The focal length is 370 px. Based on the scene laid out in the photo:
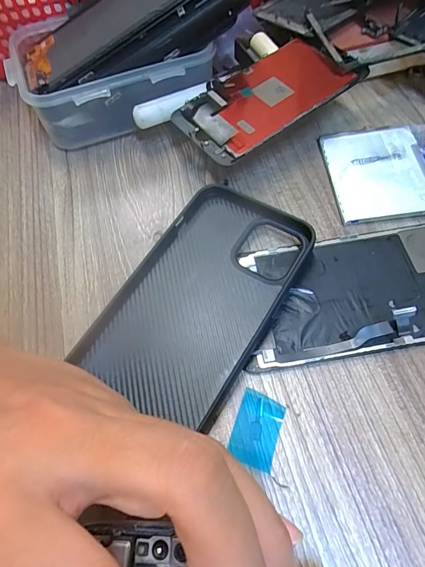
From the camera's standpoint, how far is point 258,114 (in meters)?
0.244

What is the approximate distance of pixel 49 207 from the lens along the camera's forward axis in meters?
0.261

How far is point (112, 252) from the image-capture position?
0.241 meters

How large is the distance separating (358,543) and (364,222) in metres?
0.174

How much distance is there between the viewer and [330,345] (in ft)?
0.661

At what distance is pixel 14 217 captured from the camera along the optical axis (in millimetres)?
257

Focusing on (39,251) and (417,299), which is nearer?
(417,299)

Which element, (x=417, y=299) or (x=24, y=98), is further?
(x=24, y=98)

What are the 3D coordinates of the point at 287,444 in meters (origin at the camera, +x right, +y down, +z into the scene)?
(0.037, 0.079, 0.184)

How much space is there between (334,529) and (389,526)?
0.024 metres

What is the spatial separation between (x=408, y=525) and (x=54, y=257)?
0.238 meters

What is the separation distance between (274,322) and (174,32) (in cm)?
19.5

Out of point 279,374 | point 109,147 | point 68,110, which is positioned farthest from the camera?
point 109,147

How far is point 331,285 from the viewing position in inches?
8.65

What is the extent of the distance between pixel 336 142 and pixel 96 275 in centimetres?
19.1

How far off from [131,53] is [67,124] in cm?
6.6

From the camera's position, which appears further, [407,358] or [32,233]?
[32,233]

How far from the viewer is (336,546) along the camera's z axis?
164 mm

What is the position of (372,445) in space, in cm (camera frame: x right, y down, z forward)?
(7.8, 7.9, 18.1)

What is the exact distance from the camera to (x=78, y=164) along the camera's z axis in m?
0.278

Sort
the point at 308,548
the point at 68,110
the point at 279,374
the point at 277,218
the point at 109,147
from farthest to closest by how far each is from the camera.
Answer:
the point at 109,147 → the point at 68,110 → the point at 277,218 → the point at 279,374 → the point at 308,548

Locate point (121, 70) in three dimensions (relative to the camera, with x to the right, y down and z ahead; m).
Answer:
(-0.059, -0.139, 0.244)

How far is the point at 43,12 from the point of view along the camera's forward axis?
0.938 ft
